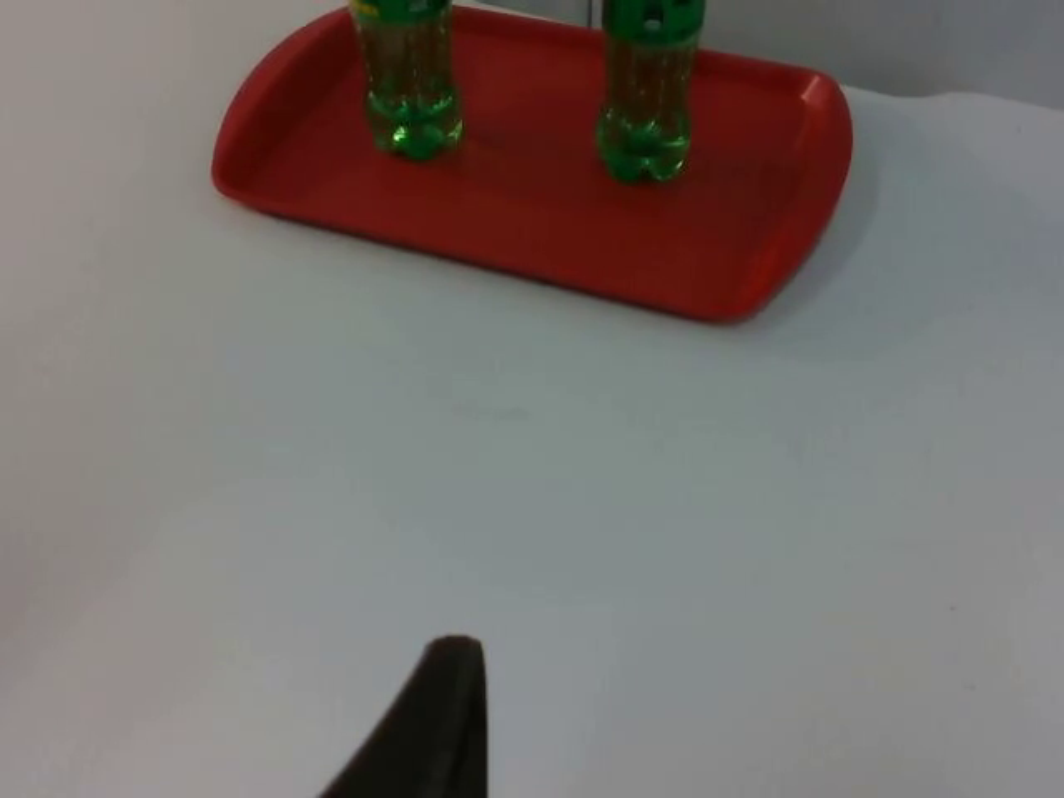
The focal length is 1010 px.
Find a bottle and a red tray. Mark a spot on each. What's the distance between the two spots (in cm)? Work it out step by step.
Bottle: pixel (652, 34), depth ≈ 56.1 cm
Red tray: pixel (522, 200), depth ≈ 63.0 cm
Gap in the image plane ≈ 10.4 cm
Depth gap = 63.0 − 56.1 = 6.9 cm
Total distance = √(gap in the image plane² + depth gap²) = √(10.4² + 6.9²) = 12.5 cm
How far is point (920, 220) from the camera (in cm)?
61.6
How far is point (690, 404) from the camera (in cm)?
52.1
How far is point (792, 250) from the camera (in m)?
0.58
